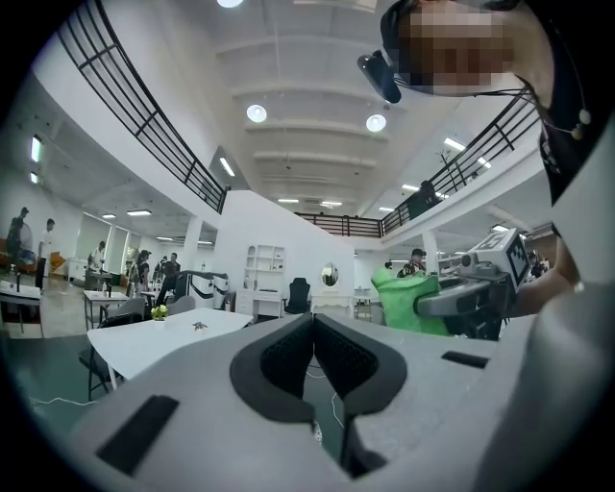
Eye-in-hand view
[request] depth of point [291, 166]
Reply in plain English.
[reply] Depth: 6.11 metres.
[request] Give the depth of point [357, 284] relative to the camera. Reply in plain English.
[reply] The camera is 6.01 metres from point [357, 284].
[request] How far are point [361, 169] and point [198, 219] from each other? Reply in plain English.
[reply] Looks like 6.54 metres.
[request] between point [198, 219] and point [393, 218] which is further from camera
Reply in plain English.
[reply] Point [393, 218] is further.
[request] Less than 4 metres between the lens and point [361, 169]?
[reply] no
[request] Tell me the distance between the camera and point [183, 241]. Reply in plain English.
[reply] Approximately 5.49 metres.
[request] Depth of point [247, 252] from the viewer? Reply in plain English.
[reply] Looks like 3.49 metres.
